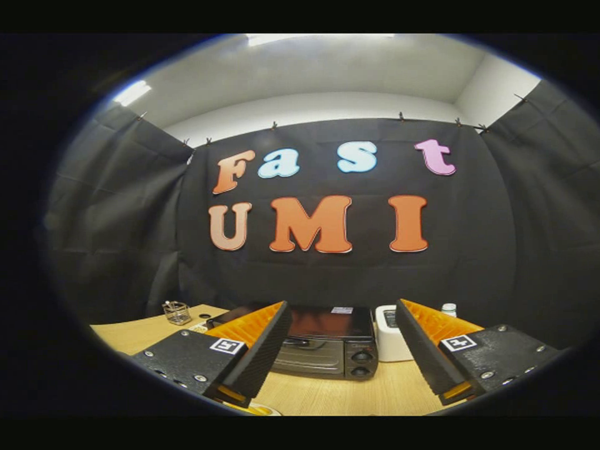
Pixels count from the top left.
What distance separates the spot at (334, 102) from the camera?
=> around 163.3 cm
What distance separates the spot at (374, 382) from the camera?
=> around 26.6 cm
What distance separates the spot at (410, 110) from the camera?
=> around 149.0 cm
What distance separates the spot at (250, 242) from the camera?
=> around 95.7 cm
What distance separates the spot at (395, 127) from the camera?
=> around 88.7 cm
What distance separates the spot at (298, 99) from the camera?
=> around 171.4 cm
